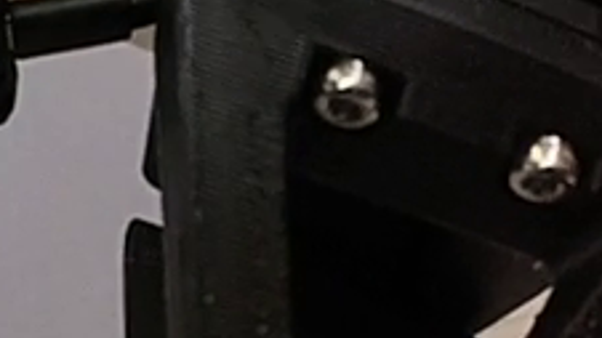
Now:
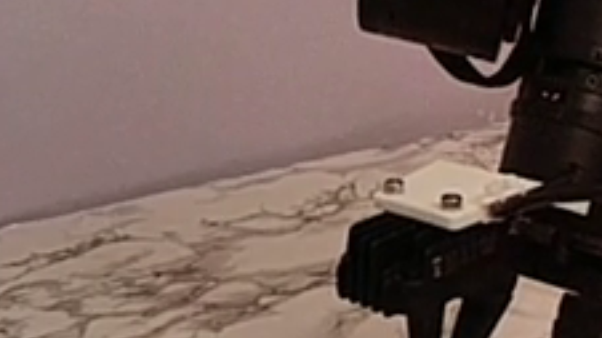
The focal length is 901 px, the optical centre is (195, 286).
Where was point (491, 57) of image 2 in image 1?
moved
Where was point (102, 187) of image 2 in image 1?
out of view
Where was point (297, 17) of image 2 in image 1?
hidden
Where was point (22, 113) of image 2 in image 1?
out of view
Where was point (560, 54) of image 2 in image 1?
moved
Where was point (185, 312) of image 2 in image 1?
out of view
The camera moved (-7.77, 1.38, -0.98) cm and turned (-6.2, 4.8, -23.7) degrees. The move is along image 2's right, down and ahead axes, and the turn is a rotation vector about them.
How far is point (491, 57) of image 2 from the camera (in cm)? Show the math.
In image 1: it moved, so can't triangulate
Depth ≈ 33.5 cm
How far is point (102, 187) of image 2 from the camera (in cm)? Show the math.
In image 1: out of view, so can't triangulate
Depth ≈ 75.5 cm
